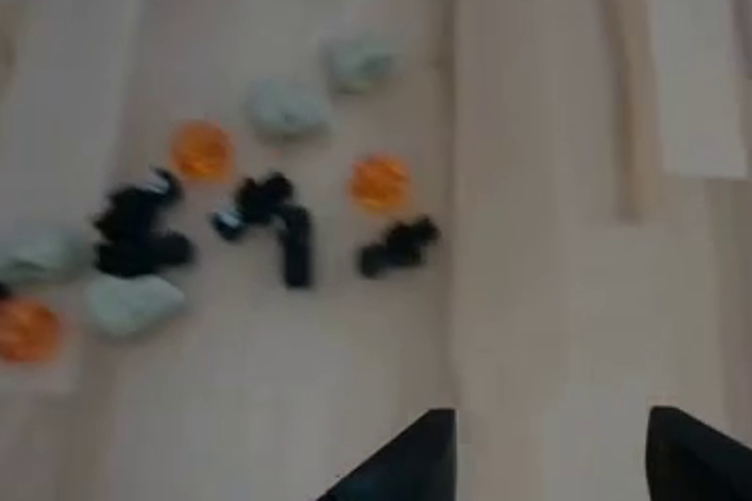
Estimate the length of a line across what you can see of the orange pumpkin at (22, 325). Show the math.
Physical size: about 2.3 cm
Edge pixels: (22, 298), (22, 361)
Apparent size = 361 - 298 = 63 px
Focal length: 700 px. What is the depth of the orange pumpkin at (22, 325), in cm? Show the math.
Depth = focal length * physical size / apparent size = 700 * 2.3 / 63 = 25.6 cm
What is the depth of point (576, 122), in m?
0.311
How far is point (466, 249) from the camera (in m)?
0.286
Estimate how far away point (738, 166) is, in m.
0.315
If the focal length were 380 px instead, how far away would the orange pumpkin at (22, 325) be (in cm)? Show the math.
Depth = focal length * physical size / apparent size = 380 * 2.3 / 63 = 13.9 cm
